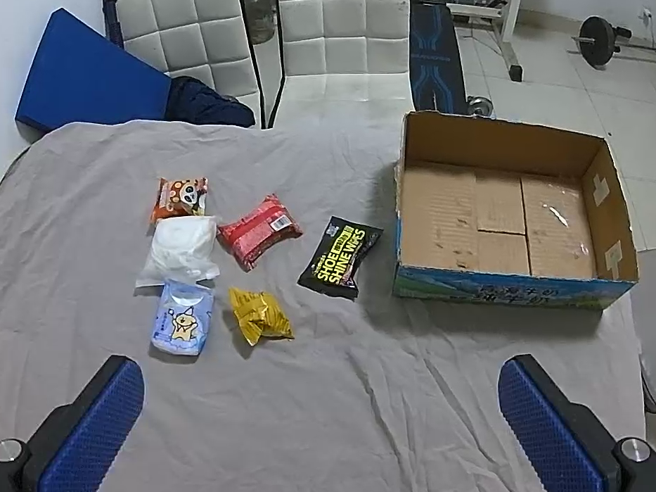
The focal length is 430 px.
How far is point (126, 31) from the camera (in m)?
1.06
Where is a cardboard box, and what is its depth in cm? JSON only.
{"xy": [506, 212], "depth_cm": 63.6}
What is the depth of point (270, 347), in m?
0.55
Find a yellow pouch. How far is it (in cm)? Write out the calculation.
Position in the image: (260, 317)
Edge pixels: (237, 319), (280, 308)
Apparent size = √((280 - 237)² + (319 - 308)²) = 44 px
True size ≈ 5.6 cm
Distance from the camera = focal length × true size / apparent size = 430 × 5.6 / 44 = 54.7 cm
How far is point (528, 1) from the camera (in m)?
2.06
